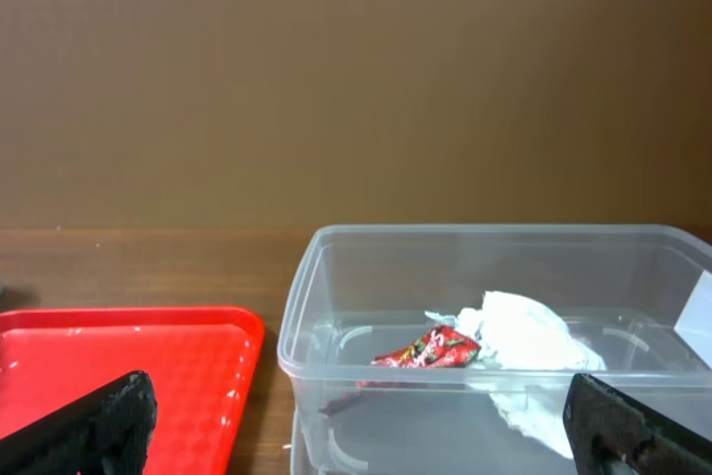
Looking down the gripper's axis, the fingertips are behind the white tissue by 0.185m.
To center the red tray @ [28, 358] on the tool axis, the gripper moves 0.305m to the left and 0.191m down.
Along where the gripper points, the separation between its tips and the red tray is 0.232m.
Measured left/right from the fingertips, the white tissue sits 0.116m to the right.
